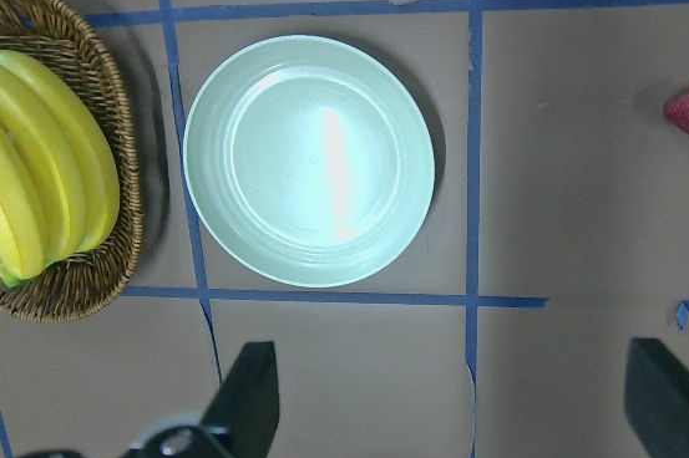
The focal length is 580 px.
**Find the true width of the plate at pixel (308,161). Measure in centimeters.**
approximately 19.6 centimeters

